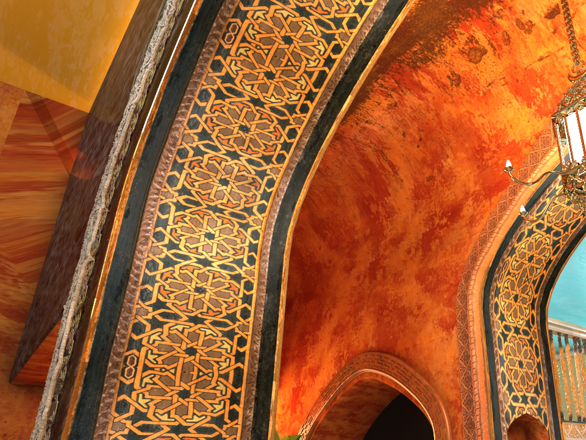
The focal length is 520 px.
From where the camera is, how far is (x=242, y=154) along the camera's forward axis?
3.78 meters

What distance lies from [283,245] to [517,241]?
2.46 metres

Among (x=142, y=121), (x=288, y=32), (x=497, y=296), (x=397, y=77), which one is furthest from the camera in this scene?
(x=397, y=77)

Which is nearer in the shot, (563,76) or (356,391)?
(563,76)

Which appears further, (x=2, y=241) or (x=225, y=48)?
(x=2, y=241)

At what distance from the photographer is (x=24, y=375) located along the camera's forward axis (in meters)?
6.37

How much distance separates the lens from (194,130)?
11.9 ft

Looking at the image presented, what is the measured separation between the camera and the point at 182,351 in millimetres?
3311

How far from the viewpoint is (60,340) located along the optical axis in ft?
10.2

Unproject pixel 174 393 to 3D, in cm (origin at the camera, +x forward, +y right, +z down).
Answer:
(319, -65, 100)

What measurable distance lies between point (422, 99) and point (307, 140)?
7.03ft

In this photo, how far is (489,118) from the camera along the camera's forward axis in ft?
16.6

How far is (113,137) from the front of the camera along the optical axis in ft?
16.1

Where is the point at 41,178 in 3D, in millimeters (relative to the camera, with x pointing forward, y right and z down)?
(7949, -3224, -521)

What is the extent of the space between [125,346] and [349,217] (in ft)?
13.9

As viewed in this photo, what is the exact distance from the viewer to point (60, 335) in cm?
311

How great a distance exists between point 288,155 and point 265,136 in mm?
217

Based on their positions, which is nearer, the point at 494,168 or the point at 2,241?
the point at 494,168

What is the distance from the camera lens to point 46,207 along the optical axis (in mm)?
7813

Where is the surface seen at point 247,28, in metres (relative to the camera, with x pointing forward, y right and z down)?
(3.41, -0.27, -1.16)

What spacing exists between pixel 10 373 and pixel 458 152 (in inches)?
224

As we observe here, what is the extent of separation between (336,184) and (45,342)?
3.55 m

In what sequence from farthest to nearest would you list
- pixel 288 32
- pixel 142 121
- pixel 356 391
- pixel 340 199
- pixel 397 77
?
pixel 340 199
pixel 356 391
pixel 397 77
pixel 142 121
pixel 288 32
